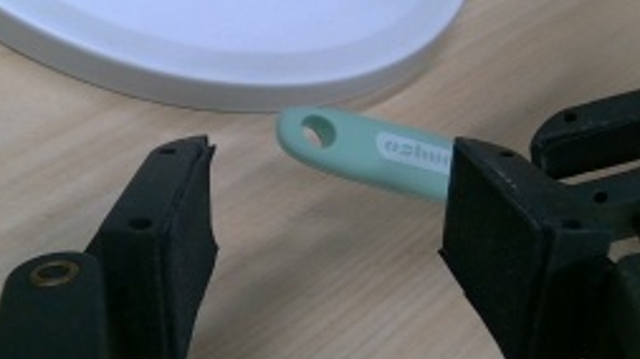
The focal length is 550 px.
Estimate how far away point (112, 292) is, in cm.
7.7
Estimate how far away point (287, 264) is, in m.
0.14
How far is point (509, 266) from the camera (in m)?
0.08
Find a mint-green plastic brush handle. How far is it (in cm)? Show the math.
Pixel: (388, 155)
Edge pixels: (355, 181), (371, 119)
Apparent size = √((371 - 355)² + (181 - 119)²) = 64 px
Physical size ≈ 1.4 cm
Distance = focal length × physical size / apparent size = 550 × 1.4 / 64 = 12.0 cm
